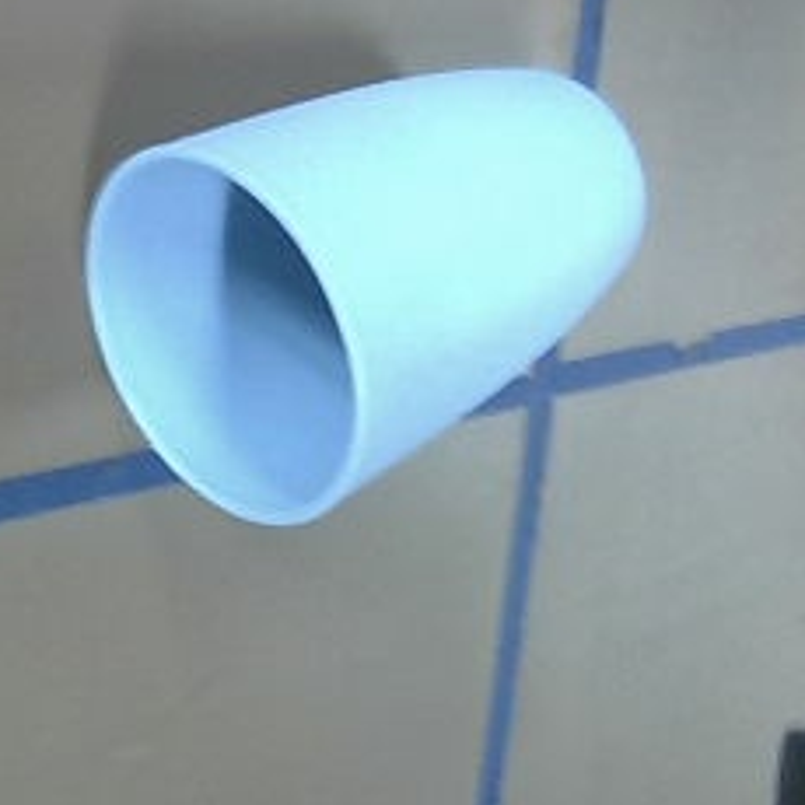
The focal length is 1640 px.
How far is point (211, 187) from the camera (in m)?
0.335
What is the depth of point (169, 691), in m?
0.388
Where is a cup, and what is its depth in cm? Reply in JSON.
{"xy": [334, 271], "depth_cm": 28.7}
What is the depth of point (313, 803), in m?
0.429
